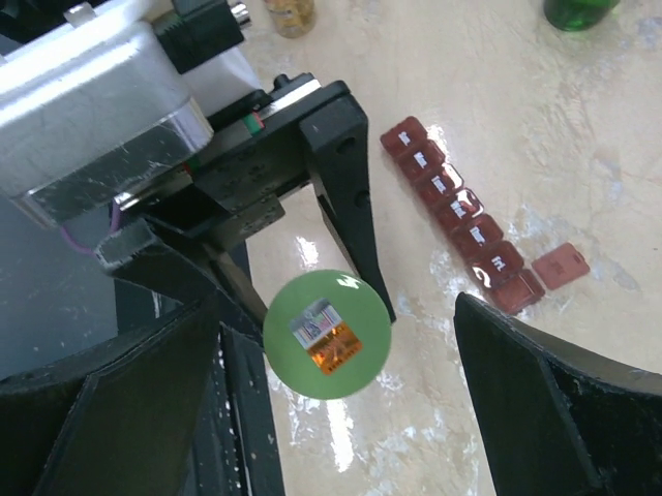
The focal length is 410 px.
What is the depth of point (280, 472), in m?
0.37
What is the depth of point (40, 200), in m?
0.08
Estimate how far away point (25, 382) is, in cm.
6.9
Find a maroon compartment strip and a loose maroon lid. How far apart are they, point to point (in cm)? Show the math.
Maroon compartment strip: at (455, 212), depth ≈ 35.7 cm
Loose maroon lid: at (562, 265), depth ≈ 31.6 cm
Difference in the image plane ≈ 8.6 cm
Depth difference = 35.7 − 31.6 = 4.1 cm
Distance = √(difference in the image plane² + depth difference²) = √(8.6² + 4.1²) = 9.5 cm
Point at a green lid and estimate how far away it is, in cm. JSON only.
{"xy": [327, 333], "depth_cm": 15.6}
